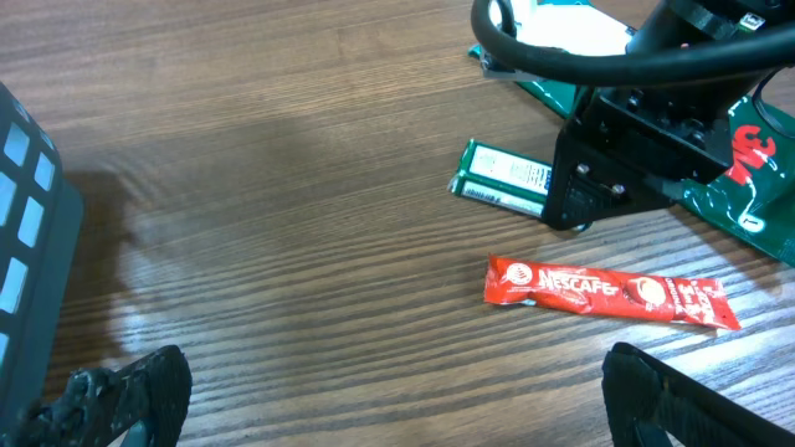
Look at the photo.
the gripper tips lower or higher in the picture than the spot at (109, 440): Higher.
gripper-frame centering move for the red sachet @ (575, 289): 10.8 cm to the right, 7.2 cm down.
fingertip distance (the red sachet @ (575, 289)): 18.6 cm.
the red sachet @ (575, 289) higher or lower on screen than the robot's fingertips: Higher.
